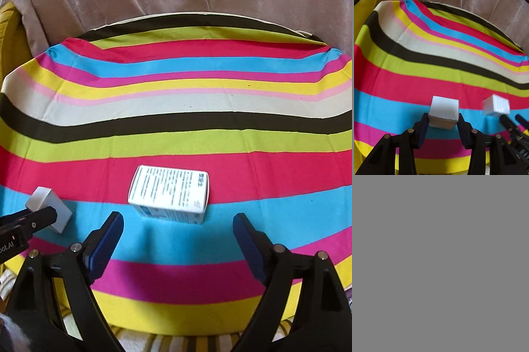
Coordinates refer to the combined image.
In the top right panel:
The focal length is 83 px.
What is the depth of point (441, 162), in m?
0.12
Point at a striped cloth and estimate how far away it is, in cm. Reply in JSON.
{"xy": [403, 83], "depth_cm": 16.4}
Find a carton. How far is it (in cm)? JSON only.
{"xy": [495, 106], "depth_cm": 14.9}
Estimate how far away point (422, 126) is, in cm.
8.6
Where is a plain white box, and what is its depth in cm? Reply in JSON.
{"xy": [444, 111], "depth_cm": 10.6}
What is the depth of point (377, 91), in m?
0.14
